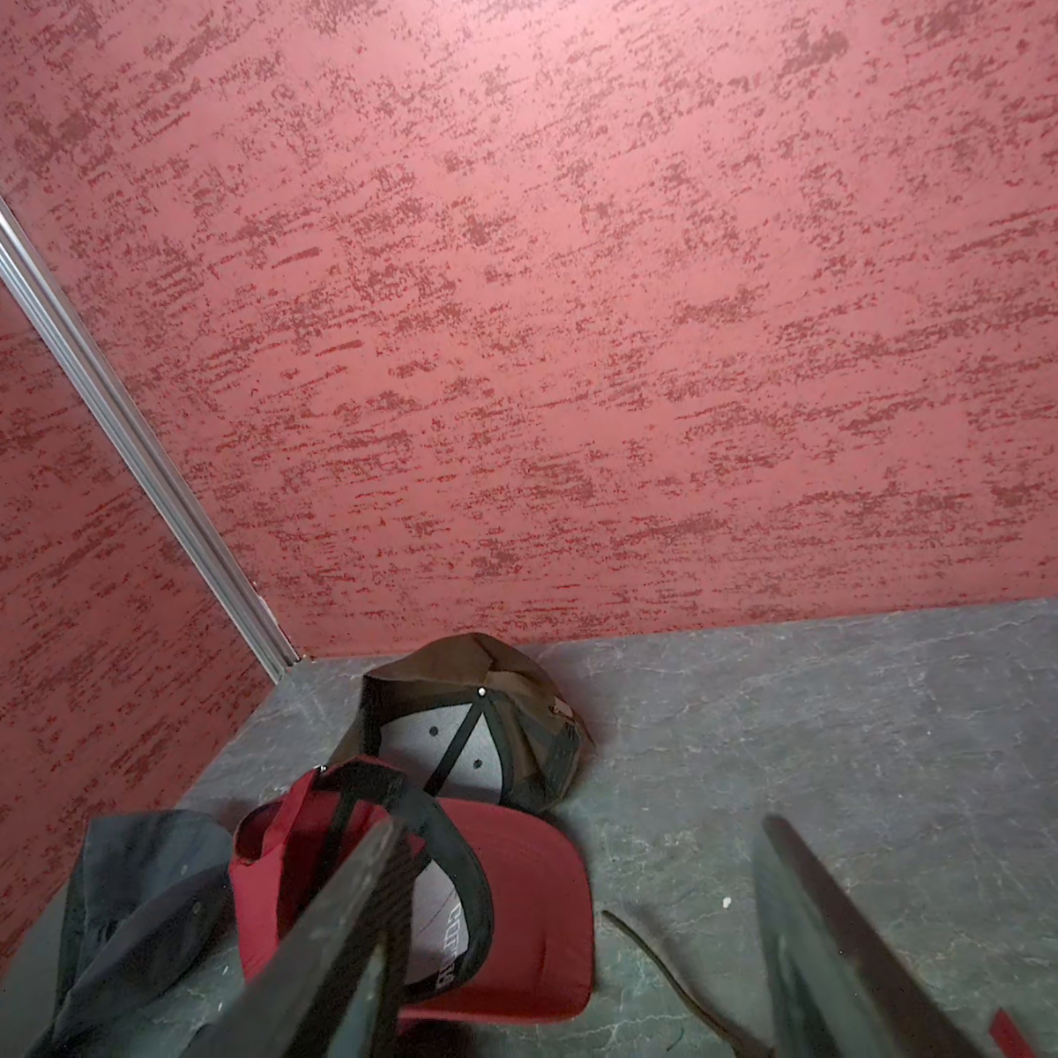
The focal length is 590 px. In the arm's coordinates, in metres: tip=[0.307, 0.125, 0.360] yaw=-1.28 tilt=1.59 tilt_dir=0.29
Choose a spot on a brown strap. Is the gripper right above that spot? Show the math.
Brown strap: pixel (709, 1019)
Spot straight below the gripper: below the image
Offset right in the image ≈ -0.039 m
Offset up in the image ≈ 0.146 m
Image right, in the arm's axes = (cos(yaw), sin(yaw)) = (cos(-1.28), sin(-1.28)) = (0.287, -0.958)
Image up, in the arm's axes = (-sin(yaw), cos(yaw)) = (0.958, 0.287)
Move = offset right × image right + offset up × image up = -0.039 × (0.287, -0.958) + 0.146 × (0.958, 0.287) = (0.129, 0.079) m
Target = tip + move = (0.307, 0.125) + (0.129, 0.079) = (0.436, 0.204) m
Distance to move = √(0.129² + 0.079²) = 0.151 m
Lined up (within 0.02 m)? 0.151 ≥ 0.02, so no
